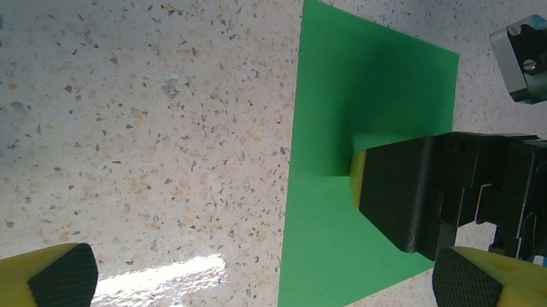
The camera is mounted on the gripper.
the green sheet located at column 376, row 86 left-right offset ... Right: 7.7 centimetres
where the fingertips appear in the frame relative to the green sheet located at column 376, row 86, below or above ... Below
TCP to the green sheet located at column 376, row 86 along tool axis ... 16.4 centimetres
